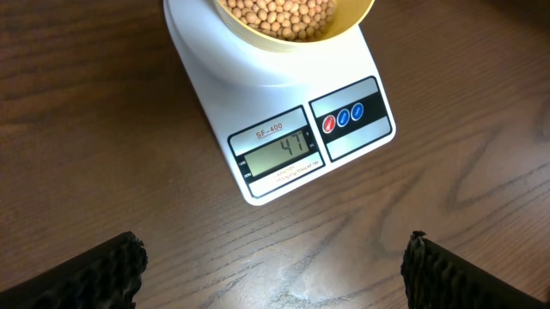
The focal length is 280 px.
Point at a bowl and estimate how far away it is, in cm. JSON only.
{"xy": [356, 14], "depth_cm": 17.8}
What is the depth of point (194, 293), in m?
0.225
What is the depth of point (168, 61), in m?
0.229
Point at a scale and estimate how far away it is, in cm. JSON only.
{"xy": [296, 106], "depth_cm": 22.8}
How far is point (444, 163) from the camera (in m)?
0.282
